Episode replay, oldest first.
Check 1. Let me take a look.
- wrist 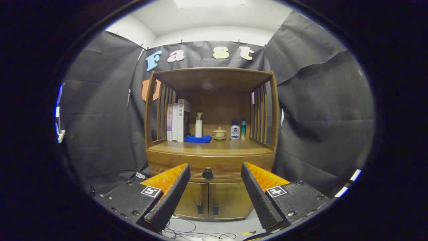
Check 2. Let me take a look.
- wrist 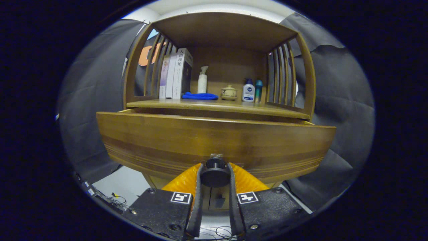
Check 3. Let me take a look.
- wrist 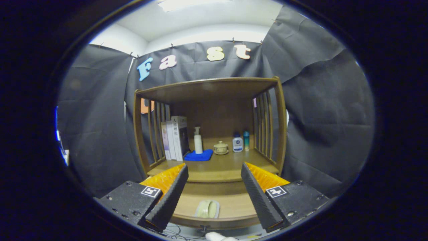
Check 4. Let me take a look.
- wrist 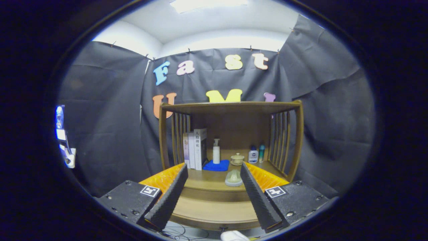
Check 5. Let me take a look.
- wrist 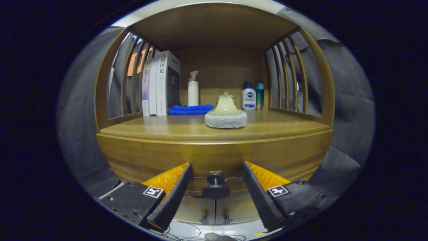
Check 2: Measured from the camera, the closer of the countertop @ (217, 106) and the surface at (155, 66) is the countertop @ (217, 106).
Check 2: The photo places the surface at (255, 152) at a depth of 0.137 m.
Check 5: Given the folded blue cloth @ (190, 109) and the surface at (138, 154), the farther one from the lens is the folded blue cloth @ (190, 109).
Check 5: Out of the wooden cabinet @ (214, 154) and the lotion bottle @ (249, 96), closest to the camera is the wooden cabinet.
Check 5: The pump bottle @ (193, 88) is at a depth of 0.405 m.
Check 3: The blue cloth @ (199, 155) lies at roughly 0.547 m from the camera.
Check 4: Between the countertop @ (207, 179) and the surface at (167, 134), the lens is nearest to the countertop @ (207, 179).
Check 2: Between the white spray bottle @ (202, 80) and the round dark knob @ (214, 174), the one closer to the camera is the round dark knob.
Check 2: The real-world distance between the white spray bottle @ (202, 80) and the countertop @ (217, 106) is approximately 0.331 m.
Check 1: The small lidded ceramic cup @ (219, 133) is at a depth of 0.646 m.
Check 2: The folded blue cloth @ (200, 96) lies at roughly 0.404 m from the camera.
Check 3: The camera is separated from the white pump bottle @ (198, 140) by 0.610 m.
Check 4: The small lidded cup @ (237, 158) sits 0.589 m from the camera.
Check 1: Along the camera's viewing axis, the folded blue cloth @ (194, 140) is 0.577 m out.
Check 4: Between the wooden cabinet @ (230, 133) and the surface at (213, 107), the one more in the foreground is the surface at (213, 107).
